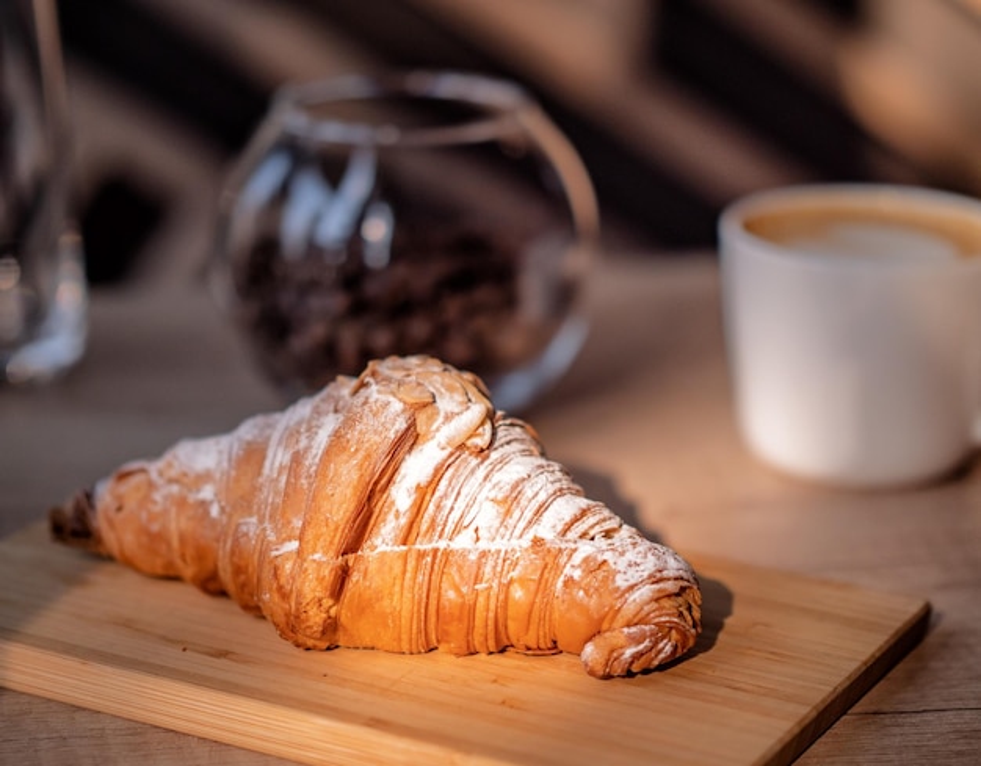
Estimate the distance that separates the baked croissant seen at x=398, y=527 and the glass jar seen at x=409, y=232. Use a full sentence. A straight line from the baked croissant seen at x=398, y=527 to the glass jar seen at x=409, y=232 would be 0.168 m long.
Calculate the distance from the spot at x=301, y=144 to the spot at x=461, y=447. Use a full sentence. Taking depth into account, the spot at x=301, y=144 and the spot at x=461, y=447 are 0.183 m apart.
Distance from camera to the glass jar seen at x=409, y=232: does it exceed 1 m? No
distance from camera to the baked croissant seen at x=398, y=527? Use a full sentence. The distance between the lens and the baked croissant seen at x=398, y=527 is 0.546 m.
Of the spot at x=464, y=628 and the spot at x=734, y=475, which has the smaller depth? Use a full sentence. In the depth comparison of the spot at x=464, y=628 and the spot at x=734, y=475, the closer one is the spot at x=464, y=628.
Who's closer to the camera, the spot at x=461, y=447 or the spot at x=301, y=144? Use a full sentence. Between the spot at x=461, y=447 and the spot at x=301, y=144, the lens is nearest to the spot at x=461, y=447.
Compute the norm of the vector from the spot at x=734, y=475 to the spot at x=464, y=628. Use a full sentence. Measured point to point, the spot at x=734, y=475 and the spot at x=464, y=628 are 0.166 m apart.
